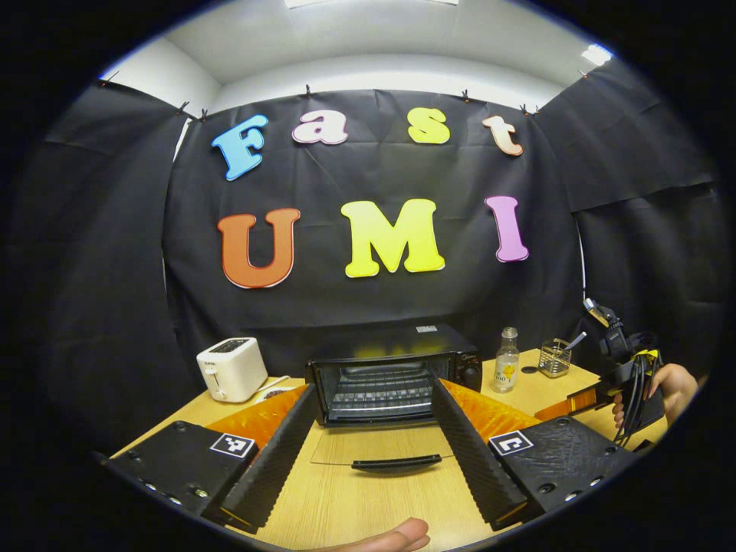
> Out of the surface at 586,302 and the surface at 399,407, which is closer in?
The surface at 399,407
> Tell me how far into the scene the surface at 368,371 sits, measured from the camera.
61.1 cm
> How far back from the lens is the surface at 465,421?
8.5 cm
> From this vantage point, how far off is the surface at 402,233?
81.1 cm
> From this vantage point, how far off is the surface at 244,244?
76.3 cm
> Find the depth of the surface at 401,317.
78.8 cm
> How far apart, point to point, are the surface at 399,407 and the surface at 244,244?
73.2 cm
